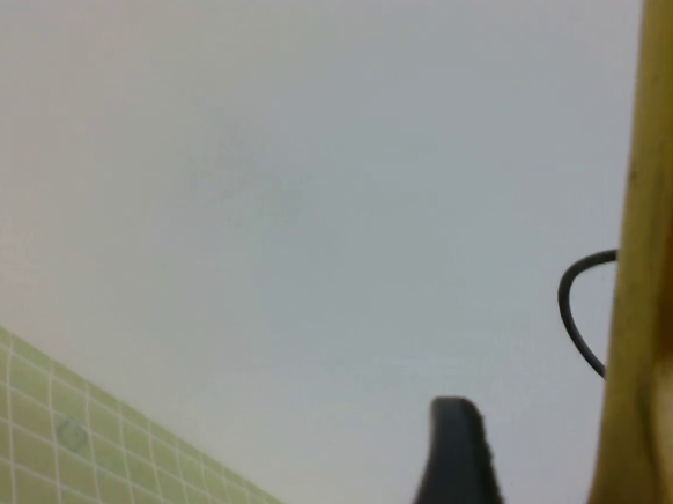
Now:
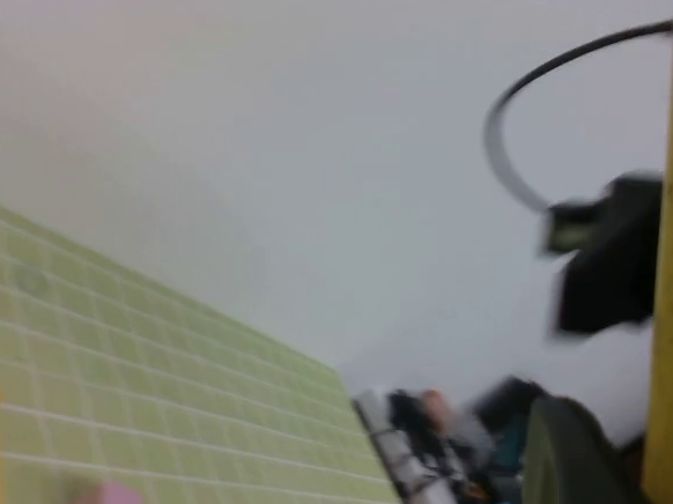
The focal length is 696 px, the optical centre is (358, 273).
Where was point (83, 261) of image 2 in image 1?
[120, 417]
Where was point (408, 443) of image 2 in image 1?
out of view
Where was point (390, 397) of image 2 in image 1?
out of view
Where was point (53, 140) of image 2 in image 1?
[115, 302]
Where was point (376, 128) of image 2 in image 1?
[412, 308]
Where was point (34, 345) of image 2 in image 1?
[66, 501]
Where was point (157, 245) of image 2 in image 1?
[192, 405]
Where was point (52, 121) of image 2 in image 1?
[117, 286]
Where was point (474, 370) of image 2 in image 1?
out of view
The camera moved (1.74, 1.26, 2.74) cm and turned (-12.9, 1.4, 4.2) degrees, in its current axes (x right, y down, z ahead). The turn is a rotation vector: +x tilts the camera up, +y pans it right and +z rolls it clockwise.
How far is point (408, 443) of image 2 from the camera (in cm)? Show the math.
In image 1: out of view, so can't triangulate
Estimated depth ≈ 106.4 cm
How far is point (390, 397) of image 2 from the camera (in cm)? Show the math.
In image 1: out of view, so can't triangulate
Estimated depth ≈ 112.4 cm
